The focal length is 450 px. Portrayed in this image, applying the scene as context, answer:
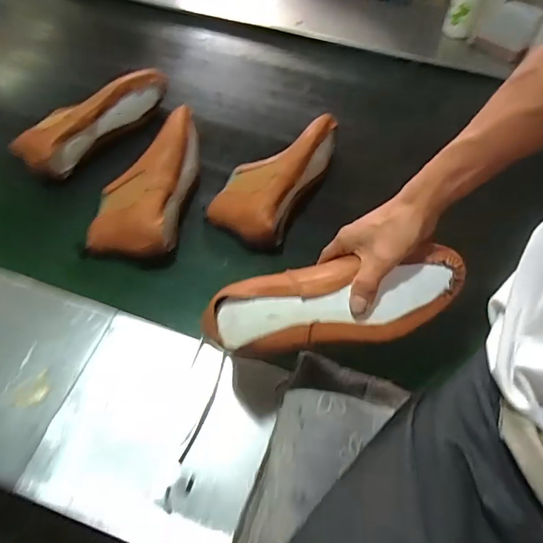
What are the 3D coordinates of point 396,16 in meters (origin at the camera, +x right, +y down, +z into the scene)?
(0.317, -0.645, 1.041)

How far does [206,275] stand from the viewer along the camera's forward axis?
0.744m

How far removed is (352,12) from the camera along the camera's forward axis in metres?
1.029

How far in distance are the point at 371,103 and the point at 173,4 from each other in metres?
0.584

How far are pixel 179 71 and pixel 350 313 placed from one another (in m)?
0.725

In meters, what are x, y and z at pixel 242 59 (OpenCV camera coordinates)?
(-0.066, -0.491, 0.973)

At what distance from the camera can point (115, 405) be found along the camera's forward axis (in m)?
0.608

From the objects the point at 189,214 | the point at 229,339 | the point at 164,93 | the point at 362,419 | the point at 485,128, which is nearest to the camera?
the point at 485,128

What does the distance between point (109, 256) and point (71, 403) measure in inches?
8.96

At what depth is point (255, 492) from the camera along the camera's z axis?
524 millimetres

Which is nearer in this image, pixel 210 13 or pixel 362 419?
pixel 362 419

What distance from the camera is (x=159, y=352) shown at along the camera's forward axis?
0.640 metres

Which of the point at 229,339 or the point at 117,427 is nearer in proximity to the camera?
the point at 229,339

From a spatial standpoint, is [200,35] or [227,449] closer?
[227,449]

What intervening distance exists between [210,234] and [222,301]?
11.52 inches

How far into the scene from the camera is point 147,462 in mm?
574

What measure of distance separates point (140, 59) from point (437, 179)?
0.820 m

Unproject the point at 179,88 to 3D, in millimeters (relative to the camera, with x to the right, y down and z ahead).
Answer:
(-189, -377, 878)

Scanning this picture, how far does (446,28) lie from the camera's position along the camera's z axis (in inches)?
38.68

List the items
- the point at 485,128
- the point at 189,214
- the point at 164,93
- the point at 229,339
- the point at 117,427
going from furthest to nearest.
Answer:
1. the point at 164,93
2. the point at 189,214
3. the point at 117,427
4. the point at 229,339
5. the point at 485,128

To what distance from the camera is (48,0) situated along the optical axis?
1.132 m

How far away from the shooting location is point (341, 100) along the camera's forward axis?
3.084 feet

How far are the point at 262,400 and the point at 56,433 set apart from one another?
25.3cm
